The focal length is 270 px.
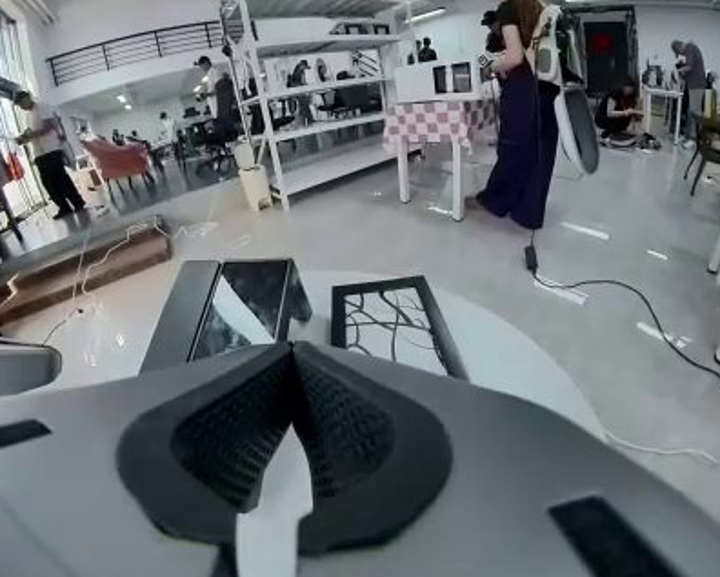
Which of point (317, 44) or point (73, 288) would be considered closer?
point (73, 288)

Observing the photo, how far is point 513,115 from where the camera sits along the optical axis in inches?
52.53

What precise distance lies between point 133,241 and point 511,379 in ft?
8.05

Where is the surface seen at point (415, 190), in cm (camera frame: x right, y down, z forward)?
(51.7, -84.6, 236.7)

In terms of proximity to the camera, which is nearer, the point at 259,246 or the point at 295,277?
the point at 295,277

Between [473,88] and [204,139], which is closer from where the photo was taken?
[473,88]

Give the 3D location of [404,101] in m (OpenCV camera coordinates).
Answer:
(0.356, -1.220, 1.590)

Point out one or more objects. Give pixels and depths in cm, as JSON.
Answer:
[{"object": "telephone", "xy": [211, 308], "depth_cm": 21.5}]

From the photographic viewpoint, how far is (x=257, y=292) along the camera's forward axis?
22.3cm

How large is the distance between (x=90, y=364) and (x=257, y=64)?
2.29m

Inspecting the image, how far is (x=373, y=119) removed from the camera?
8.173 ft

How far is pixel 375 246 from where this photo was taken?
1716mm

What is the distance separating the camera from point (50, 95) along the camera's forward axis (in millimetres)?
2926

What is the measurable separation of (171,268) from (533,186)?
2.44 m

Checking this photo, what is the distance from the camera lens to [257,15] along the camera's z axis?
5.318ft

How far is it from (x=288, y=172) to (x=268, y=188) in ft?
1.48

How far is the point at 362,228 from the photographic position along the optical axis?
1.91 m

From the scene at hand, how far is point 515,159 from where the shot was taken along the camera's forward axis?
149.5cm
